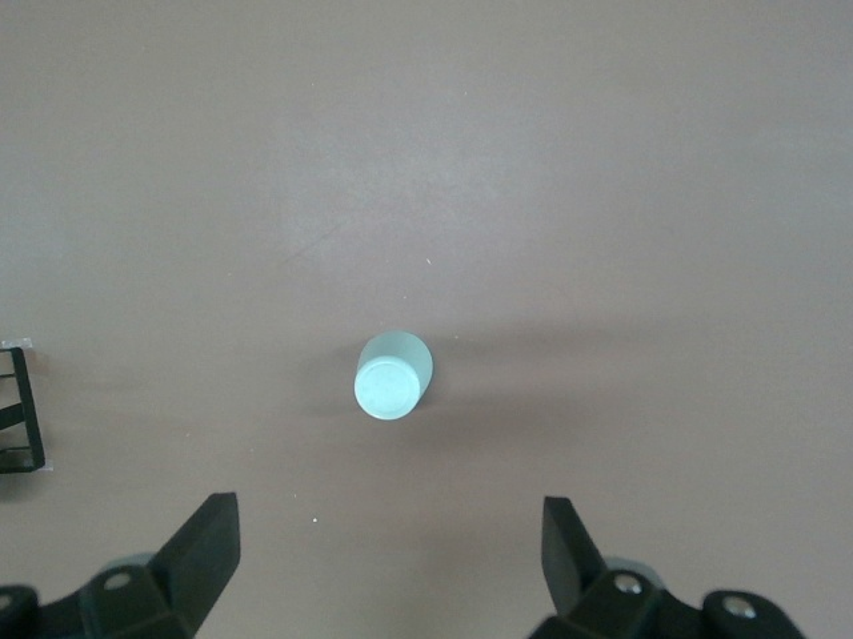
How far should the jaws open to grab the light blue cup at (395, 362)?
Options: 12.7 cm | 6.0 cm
6.0 cm
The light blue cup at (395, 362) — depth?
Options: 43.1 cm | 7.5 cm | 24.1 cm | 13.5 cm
43.1 cm
